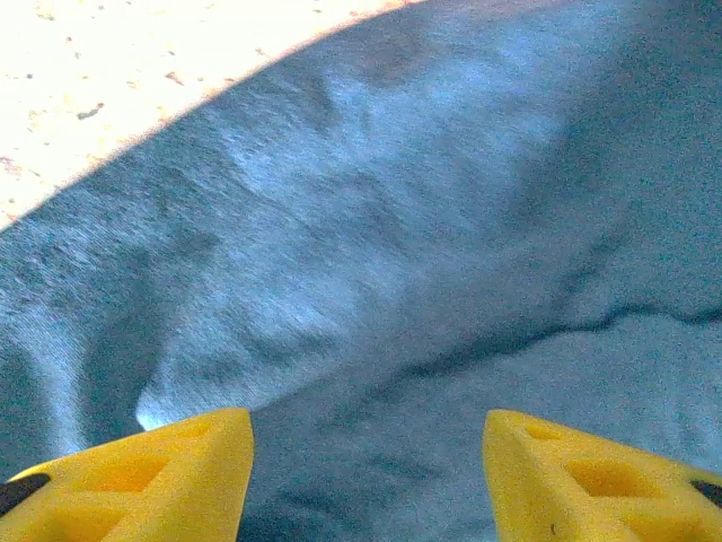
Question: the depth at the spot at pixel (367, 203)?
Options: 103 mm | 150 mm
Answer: 150 mm

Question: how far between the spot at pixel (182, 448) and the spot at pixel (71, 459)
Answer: 16 mm.

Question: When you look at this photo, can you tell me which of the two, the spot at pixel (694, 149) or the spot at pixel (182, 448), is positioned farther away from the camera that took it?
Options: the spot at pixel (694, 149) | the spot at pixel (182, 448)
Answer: the spot at pixel (694, 149)

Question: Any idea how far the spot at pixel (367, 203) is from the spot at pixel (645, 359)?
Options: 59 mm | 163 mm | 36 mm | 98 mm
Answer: 163 mm

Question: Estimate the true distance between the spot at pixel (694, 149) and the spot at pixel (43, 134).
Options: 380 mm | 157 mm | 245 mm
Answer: 245 mm

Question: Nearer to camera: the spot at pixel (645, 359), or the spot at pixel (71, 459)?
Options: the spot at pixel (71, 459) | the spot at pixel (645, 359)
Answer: the spot at pixel (71, 459)

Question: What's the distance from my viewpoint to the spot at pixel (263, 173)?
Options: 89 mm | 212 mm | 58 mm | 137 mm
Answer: 137 mm

